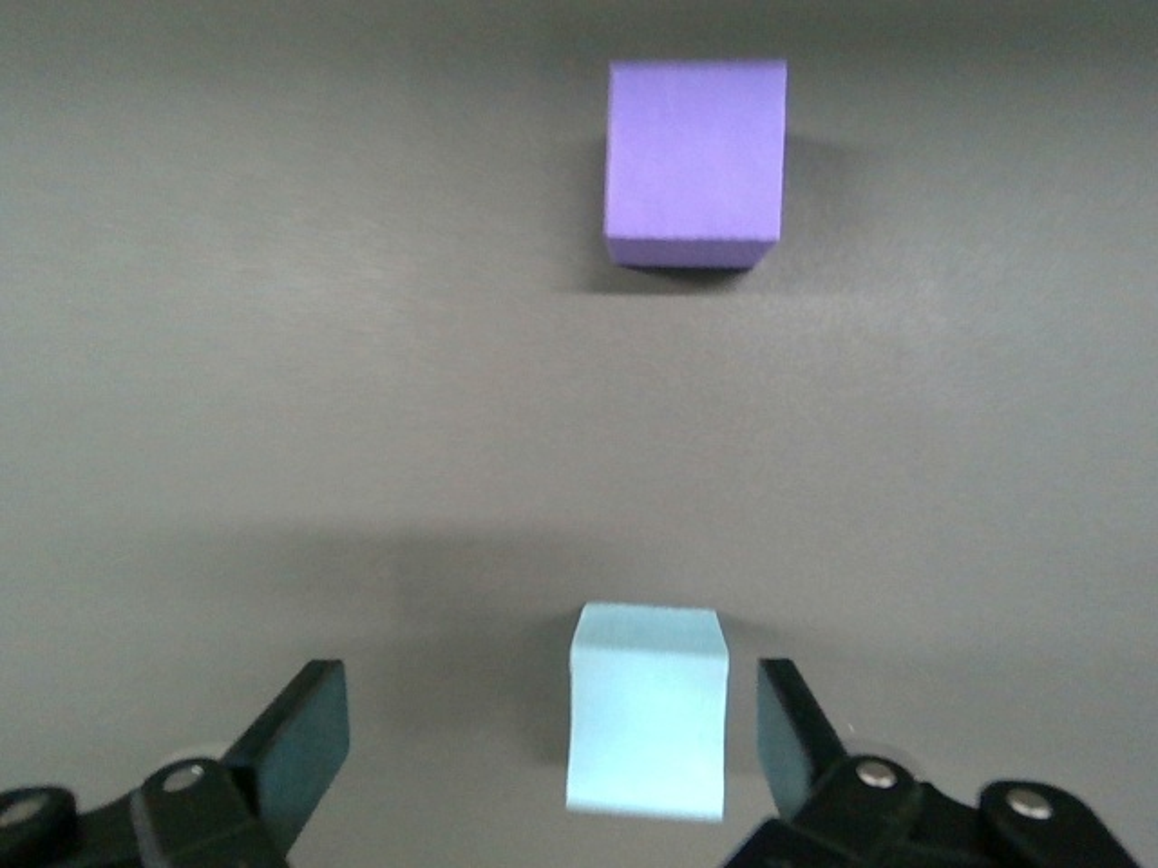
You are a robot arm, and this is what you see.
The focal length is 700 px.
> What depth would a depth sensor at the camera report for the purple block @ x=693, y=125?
About 0.244 m.
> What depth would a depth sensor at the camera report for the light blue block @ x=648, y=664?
About 0.253 m.
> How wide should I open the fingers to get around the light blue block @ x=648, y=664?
About 0.055 m.
